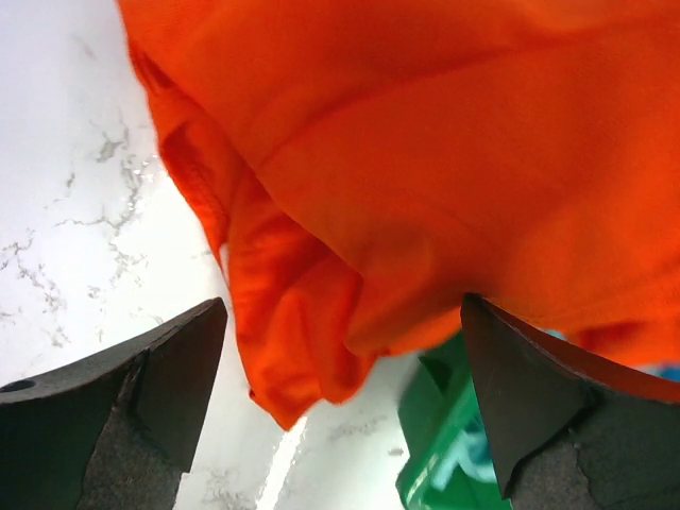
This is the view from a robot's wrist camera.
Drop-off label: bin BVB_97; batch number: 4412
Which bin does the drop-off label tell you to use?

The label says to use bin BVB_97.

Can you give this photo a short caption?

Bright orange-red fabric lies in folds over a white marbled surface, seen between two dark gripper fingers.

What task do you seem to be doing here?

Handling a piece of cloth, perhaps to pick it up or fold it.

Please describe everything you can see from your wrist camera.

A large piece of orange-red fabric fills much of the view, with folds and a seam or crease running across it. It is over a white surface with grey marble-like veining, and a green item with some pale blue showing is partly hidden at the lower right. Two dark gripper fingers reach in from the bottom corners.

Depth estimate for the point at (425, 159), please. [meters]

0.133

